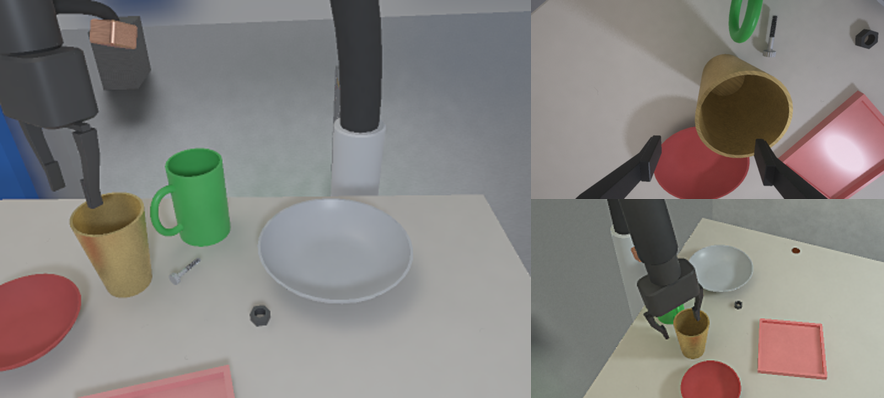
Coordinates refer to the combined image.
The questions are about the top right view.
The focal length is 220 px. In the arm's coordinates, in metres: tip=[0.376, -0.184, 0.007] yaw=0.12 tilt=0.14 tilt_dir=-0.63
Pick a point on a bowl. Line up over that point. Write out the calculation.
Bowl: pixel (697, 169)
Going straight down, the gripper lands at: (703, 114)
Error right in the image ≈ -0.002 m
Error up in the image ≈ -0.126 m
Image right, in the arm's axes = (cos(yaw), sin(yaw)) = (cos(0.12), sin(0.12)) = (0.993, 0.120)
Image up, in the arm's axes = (-sin(yaw), cos(yaw)) = (-0.120, 0.993)
Move = error right × image right + error up × image up = -0.002 × (0.993, 0.120) + (-0.126) × (-0.120, 0.993) = (0.013, -0.125) m
New position = tip + move = (0.376, -0.184) + (0.013, -0.125) = (0.389, -0.309) m
Distance to move = √(0.013² + (-0.125)²) = 0.126 m
Lined up already (within 0.02 m)? 0.126 ≥ 0.02, so no
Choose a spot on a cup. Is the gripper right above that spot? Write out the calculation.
Cup: pixel (740, 107)
Going straight down, the gripper lands at: (703, 114)
Error right in the image ≈ 0.044 m
Error up in the image ≈ -0.011 m (measured parallel to the ground, though from here the point appears above the landing spot)
Image right, in the arm's axes = (cos(yaw), sin(yaw)) = (cos(0.12), sin(0.12)) = (0.993, 0.120)
Image up, in the arm's axes = (-sin(yaw), cos(yaw)) = (-0.120, 0.993)
Move = error right × image right + error up × image up = 0.044 × (0.993, 0.120) + (-0.011) × (-0.120, 0.993) = (0.045, -0.006) m
New position = tip + move = (0.376, -0.184) + (0.045, -0.006) = (0.421, -0.190) m
Distance to move = √(0.045² + (-0.006)²) = 0.045 m
Lined up (within 0.02 m)? 0.045 ≥ 0.02, so no
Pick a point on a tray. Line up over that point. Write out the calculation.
Tray: pixel (841, 149)
Going straight down, the gripper lands at: (703, 114)
Error right in the image ≈ 0.212 m
Error up in the image ≈ -0.102 m
Image right, in the arm's axes = (cos(yaw), sin(yaw)) = (cos(0.12), sin(0.12)) = (0.993, 0.120)
Image up, in the arm's axes = (-sin(yaw), cos(yaw)) = (-0.120, 0.993)
Move = error right × image right + error up × image up = 0.212 × (0.993, 0.120) + (-0.102) × (-0.120, 0.993) = (0.223, -0.076) m
New position = tip + move = (0.376, -0.184) + (0.223, -0.076) = (0.599, -0.260) m
Distance to move = √(0.223² + (-0.076)²) = 0.236 m
Lined up already (within 0.02 m)? 0.236 ≥ 0.02, so no
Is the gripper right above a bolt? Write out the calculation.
Bolt: pixel (771, 40)
Going straight down, the gripper lands at: (703, 114)
Error right in the image ≈ 0.078 m
Error up in the image ≈ 0.057 m
Image right, in the arm's axes = (cos(yaw), sin(yaw)) = (cos(0.12), sin(0.12)) = (0.993, 0.120)
Image up, in the arm's axes = (-sin(yaw), cos(yaw)) = (-0.120, 0.993)
Move = error right × image right + error up × image up = 0.078 × (0.993, 0.120) + 0.057 × (-0.120, 0.993) = (0.071, 0.066) m
New position = tip + move = (0.376, -0.184) + (0.071, 0.066) = (0.447, -0.118) m
Distance to move = √(0.071² + 0.066²) = 0.097 m
Lined up (within 0.02 m)? 0.097 ≥ 0.02, so no
